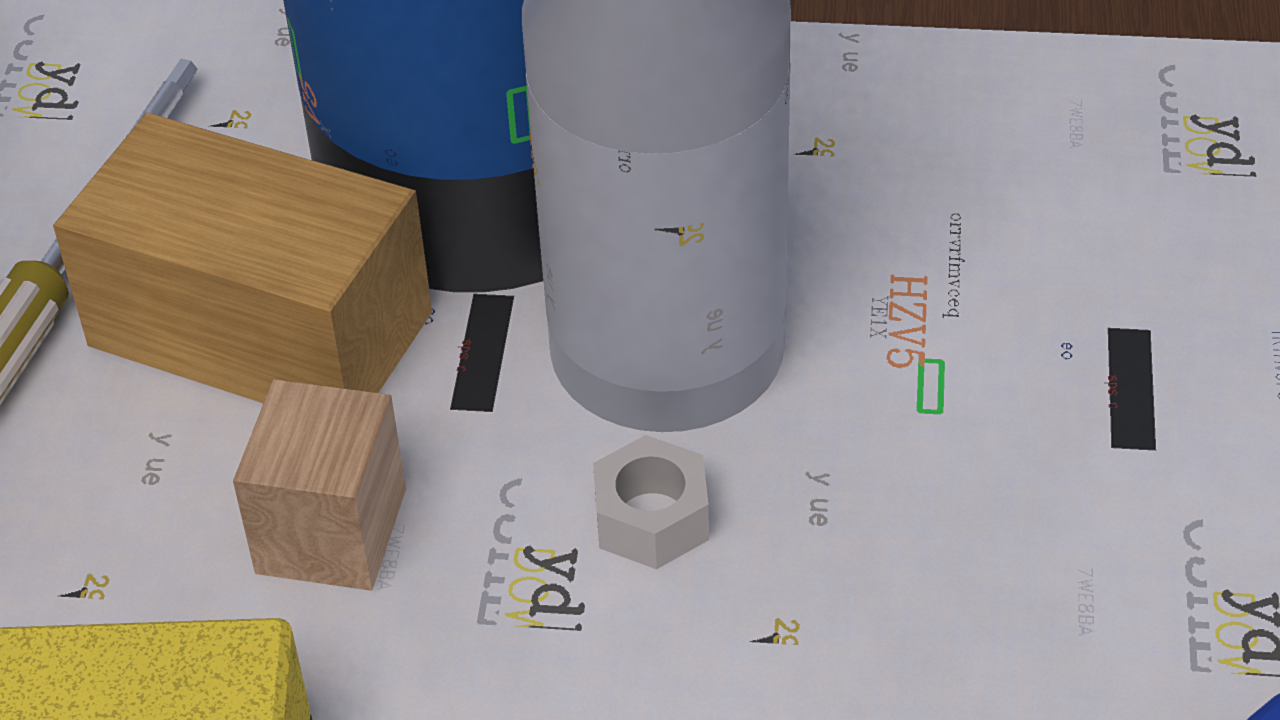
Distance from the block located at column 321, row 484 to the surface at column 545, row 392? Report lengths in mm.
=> 81
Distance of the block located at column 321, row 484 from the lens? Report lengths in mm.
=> 552
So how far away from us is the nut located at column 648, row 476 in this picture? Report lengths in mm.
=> 587
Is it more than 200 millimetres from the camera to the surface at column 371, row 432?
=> Yes.
